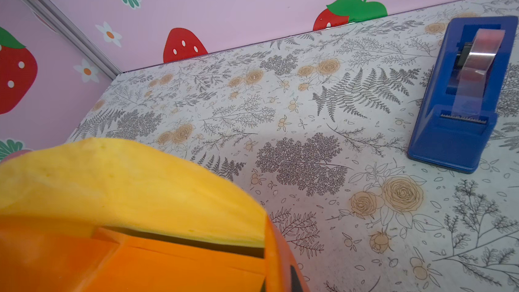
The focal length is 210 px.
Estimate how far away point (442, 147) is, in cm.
20.4
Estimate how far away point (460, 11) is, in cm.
34.0
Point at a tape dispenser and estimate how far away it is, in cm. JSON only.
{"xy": [459, 103], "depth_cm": 18.4}
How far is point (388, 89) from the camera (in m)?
0.301
